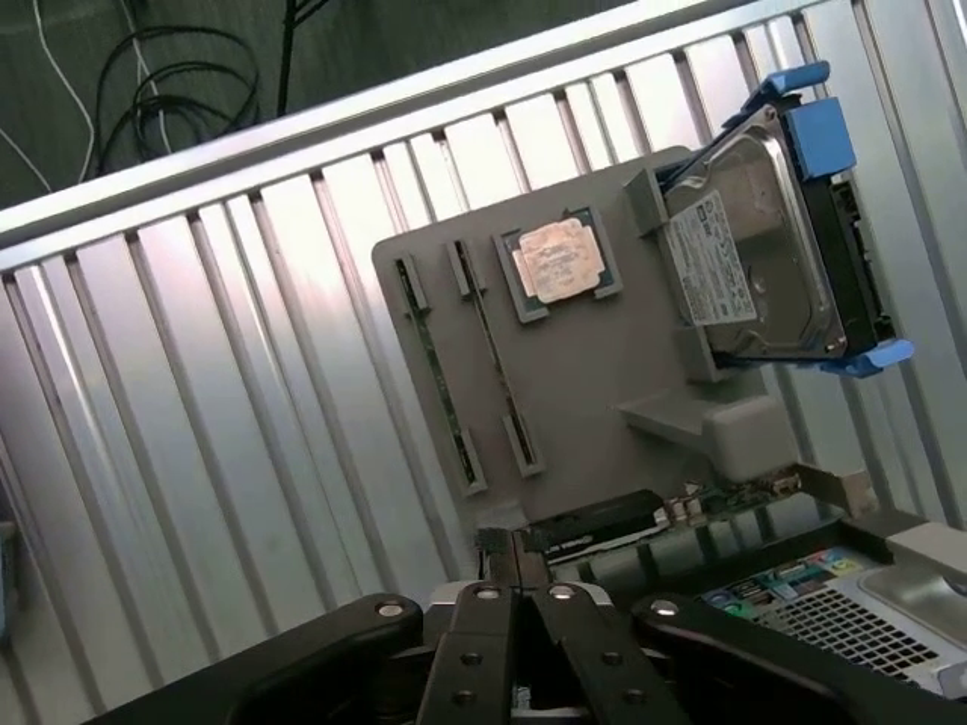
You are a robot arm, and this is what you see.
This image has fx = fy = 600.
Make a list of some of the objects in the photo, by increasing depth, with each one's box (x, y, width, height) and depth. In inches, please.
hard drive: [663, 97, 230, 264], 9.6 in
CPU processor: [494, 207, 127, 116], 13.8 in
black coiled cable: [92, 26, 168, 151], 46.6 in

